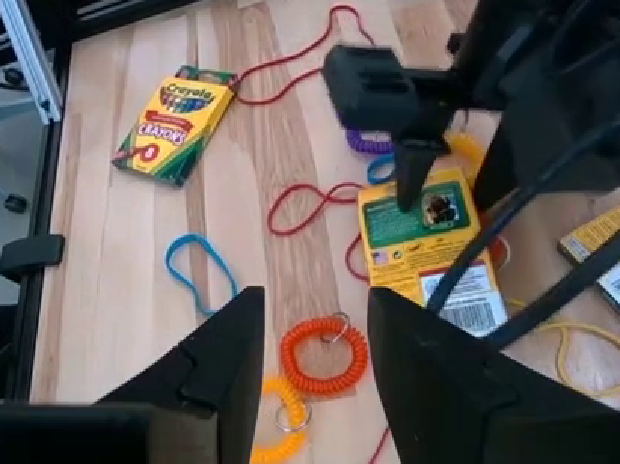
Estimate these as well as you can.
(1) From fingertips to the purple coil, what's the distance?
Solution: 0.268 m
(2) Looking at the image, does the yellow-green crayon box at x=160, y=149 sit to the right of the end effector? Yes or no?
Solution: no
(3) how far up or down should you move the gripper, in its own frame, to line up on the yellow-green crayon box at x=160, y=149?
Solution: down 0.031 m
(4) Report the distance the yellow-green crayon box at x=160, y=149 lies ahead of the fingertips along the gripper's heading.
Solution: 0.307 m
